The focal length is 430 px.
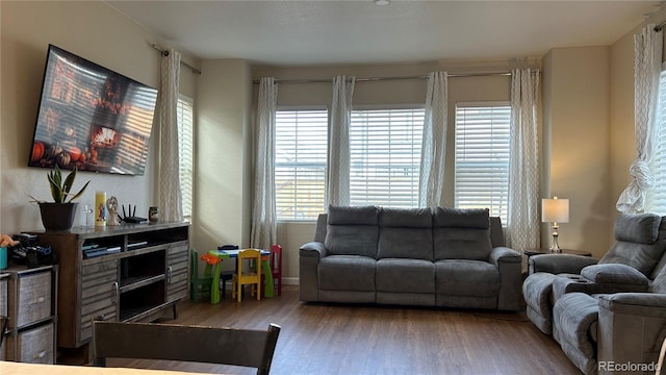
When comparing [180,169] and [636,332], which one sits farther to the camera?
[180,169]

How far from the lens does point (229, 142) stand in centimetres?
521

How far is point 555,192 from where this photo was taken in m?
4.65

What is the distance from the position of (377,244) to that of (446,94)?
77.2 inches

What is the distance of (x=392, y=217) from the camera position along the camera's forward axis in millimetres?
4859

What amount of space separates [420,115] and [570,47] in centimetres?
172

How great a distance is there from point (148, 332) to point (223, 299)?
3.75 meters

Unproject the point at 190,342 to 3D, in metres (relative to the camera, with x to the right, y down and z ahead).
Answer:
(-0.36, 0.39, 1.10)

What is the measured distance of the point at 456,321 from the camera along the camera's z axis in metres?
3.91

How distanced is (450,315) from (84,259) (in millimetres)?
3110

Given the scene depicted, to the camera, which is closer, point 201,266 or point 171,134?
point 171,134

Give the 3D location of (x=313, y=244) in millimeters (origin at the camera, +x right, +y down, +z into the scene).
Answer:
(-206, 608, 4641)

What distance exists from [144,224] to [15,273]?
127 centimetres

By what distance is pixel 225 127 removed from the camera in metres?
5.21

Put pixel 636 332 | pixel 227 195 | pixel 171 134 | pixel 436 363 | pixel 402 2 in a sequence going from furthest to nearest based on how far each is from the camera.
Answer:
pixel 227 195 > pixel 171 134 > pixel 402 2 > pixel 436 363 > pixel 636 332

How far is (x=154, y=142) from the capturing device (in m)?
4.36

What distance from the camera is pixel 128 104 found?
370 cm

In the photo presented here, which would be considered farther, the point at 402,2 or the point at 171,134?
the point at 171,134

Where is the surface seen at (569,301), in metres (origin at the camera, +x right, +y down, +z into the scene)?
(1.57, 0.76, 2.87)

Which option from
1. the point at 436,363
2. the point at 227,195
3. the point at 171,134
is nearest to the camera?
the point at 436,363

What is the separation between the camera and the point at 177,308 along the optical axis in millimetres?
4062

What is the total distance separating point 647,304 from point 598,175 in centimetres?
262

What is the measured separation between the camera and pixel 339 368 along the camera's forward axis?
281 centimetres
